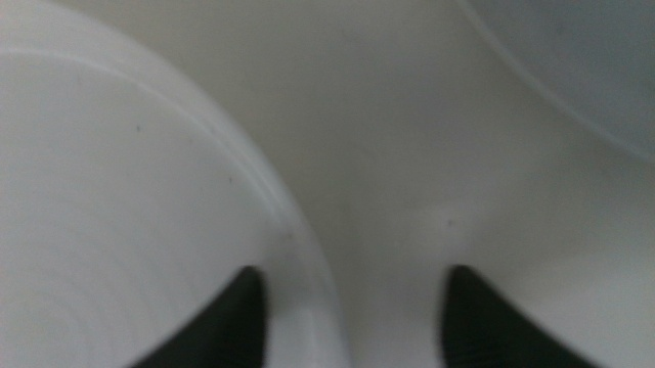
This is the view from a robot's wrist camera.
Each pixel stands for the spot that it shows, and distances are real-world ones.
The straight-line distance between the spot at pixel (x=357, y=27) and the spot at pixel (x=578, y=198) is 7.6 cm.
The camera is separated from the spot at pixel (x=357, y=27) by 12.7 cm.
Along the camera's viewing axis, the spot at pixel (x=564, y=260) is 12.9 cm out.
Along the camera's viewing axis, the spot at pixel (x=578, y=198) is 12.6 cm out.
A string stretched from the spot at pixel (x=242, y=258) to the spot at pixel (x=129, y=230) would measure 3.4 cm.
In camera coordinates, the spot at pixel (x=129, y=230) has a depth of 13.7 cm.
The camera sees the spot at pixel (x=242, y=258) at a depth of 13.5 cm.
